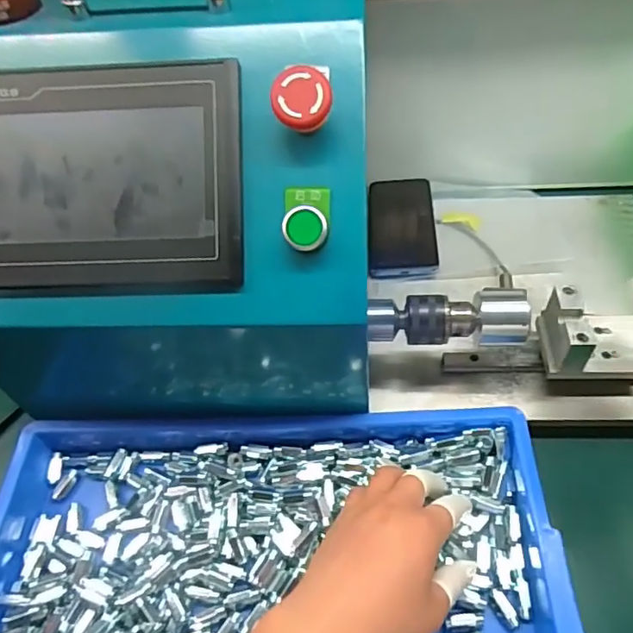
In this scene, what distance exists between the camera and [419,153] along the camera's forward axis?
0.660m

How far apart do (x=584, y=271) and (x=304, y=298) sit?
1.097 ft

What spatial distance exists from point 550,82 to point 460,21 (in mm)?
127

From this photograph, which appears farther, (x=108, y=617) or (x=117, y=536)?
(x=117, y=536)

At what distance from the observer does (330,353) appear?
510 mm

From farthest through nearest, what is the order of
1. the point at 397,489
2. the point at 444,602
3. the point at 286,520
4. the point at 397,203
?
the point at 397,203, the point at 286,520, the point at 397,489, the point at 444,602

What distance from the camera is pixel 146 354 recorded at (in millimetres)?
542

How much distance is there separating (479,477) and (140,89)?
379 mm

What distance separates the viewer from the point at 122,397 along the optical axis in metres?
0.525

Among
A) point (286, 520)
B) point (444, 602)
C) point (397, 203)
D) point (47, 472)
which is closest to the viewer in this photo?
point (444, 602)

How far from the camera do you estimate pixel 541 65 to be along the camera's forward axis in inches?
24.92

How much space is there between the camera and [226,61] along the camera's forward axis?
372 millimetres

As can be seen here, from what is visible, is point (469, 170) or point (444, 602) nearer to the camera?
point (444, 602)

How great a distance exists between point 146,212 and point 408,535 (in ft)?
0.872

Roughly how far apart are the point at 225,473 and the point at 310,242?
0.728ft

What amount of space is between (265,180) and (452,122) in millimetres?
372

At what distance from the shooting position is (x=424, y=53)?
0.628 m

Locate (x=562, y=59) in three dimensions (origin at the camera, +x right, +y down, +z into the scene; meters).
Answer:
(0.286, -0.296, 0.633)

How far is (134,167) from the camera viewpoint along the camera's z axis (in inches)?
14.87

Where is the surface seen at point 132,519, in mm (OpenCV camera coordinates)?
(-151, 167, 448)

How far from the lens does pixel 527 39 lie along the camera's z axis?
2.052ft

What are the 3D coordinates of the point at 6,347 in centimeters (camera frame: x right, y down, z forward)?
(-25.1, 2.6, 45.4)
